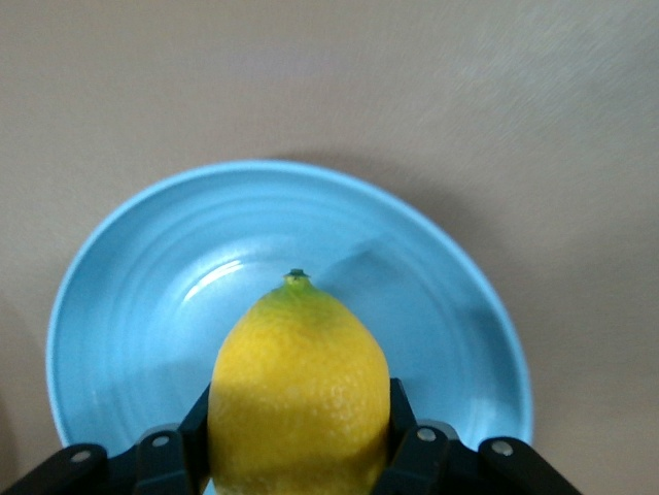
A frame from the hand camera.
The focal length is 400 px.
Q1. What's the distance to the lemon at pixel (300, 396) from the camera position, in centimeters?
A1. 10.9

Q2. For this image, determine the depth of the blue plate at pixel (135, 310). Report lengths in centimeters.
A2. 18.2

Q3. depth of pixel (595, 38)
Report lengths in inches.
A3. 5.5

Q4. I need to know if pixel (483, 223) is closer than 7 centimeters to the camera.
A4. No

